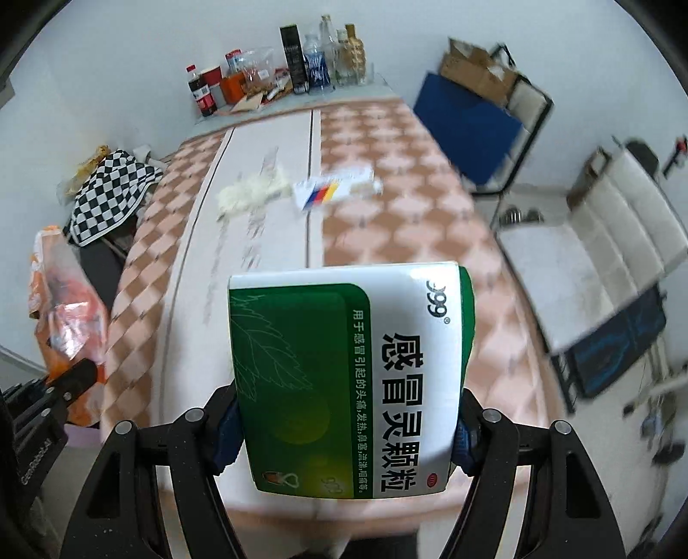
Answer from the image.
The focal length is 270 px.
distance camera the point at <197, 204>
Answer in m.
0.456 meters
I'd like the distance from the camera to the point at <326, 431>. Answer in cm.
8.0 centimeters
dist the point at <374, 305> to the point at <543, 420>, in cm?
29.6 centimeters
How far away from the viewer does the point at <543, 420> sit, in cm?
21.0 centimeters
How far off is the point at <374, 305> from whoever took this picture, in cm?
8.1 centimeters
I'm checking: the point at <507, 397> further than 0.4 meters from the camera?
no
